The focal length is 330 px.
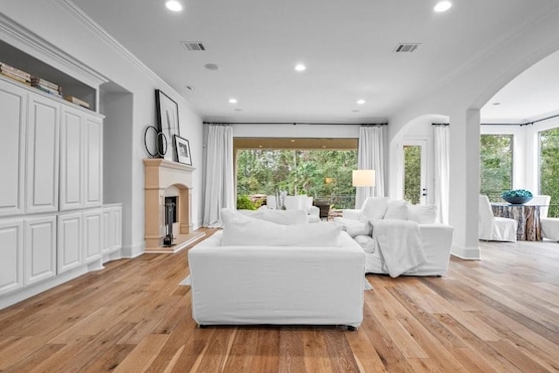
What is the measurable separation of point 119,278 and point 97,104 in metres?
2.04

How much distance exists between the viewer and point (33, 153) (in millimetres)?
2923

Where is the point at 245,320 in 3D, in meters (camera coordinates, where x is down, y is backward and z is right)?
(0.92, -2.28, -0.23)

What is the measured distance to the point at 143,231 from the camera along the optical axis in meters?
5.08

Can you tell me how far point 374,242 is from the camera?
390 centimetres

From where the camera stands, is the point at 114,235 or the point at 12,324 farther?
the point at 114,235

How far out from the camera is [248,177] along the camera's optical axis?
30.9 ft

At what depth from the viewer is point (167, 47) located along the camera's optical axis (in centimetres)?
425

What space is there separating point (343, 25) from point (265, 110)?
13.2 ft

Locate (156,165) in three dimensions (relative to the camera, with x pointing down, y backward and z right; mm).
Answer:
(-315, -5086, -1857)

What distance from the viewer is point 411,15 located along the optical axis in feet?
11.1

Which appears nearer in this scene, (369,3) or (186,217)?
(369,3)

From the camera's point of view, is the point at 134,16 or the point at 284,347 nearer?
the point at 284,347

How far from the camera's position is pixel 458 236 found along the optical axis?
4884 mm

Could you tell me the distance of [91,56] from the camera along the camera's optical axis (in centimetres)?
375

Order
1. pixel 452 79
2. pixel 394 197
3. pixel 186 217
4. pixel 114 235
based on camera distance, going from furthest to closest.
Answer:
1. pixel 394 197
2. pixel 186 217
3. pixel 452 79
4. pixel 114 235

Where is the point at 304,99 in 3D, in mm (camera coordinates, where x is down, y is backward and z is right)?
(-1680, -6494, 477)

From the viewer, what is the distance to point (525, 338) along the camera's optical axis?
215 cm

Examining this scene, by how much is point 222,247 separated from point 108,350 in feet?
2.96

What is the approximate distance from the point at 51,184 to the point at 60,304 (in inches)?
43.3

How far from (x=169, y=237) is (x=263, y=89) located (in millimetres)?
2995

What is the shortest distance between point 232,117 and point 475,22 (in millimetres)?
5728

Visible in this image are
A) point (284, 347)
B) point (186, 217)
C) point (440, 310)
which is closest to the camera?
point (284, 347)
